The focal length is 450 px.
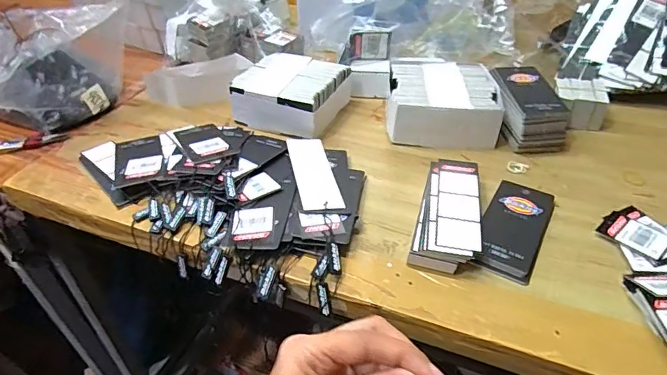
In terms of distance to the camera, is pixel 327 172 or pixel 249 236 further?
pixel 327 172

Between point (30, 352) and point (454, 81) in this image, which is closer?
point (454, 81)

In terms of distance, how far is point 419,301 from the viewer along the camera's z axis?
344 mm

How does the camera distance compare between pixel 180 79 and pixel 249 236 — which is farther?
pixel 180 79

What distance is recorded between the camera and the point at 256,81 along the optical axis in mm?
525

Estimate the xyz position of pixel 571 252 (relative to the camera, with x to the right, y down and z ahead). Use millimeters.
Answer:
(200, 55, 380)

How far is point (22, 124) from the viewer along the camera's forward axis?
1.974 feet

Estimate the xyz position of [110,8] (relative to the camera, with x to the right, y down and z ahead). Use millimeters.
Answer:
(-251, -202, 496)

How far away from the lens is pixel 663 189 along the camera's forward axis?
0.444 metres

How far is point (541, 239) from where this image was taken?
390mm

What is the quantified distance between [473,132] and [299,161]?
190 millimetres

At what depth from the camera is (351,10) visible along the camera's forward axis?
0.648 m

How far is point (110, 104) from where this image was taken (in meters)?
0.584

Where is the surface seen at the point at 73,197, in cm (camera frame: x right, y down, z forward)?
(-26.1, 1.0, 44.2)

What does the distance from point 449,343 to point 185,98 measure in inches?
17.26

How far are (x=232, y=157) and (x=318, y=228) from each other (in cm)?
13.2

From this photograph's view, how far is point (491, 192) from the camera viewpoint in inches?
17.05

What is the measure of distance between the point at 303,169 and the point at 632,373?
0.306 meters

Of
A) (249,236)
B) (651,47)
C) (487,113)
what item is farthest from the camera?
(651,47)

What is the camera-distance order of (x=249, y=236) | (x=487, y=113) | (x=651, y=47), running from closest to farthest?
(x=249, y=236), (x=487, y=113), (x=651, y=47)

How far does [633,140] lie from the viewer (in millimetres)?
502

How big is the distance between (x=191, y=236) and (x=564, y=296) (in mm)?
313

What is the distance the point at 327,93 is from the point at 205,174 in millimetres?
175
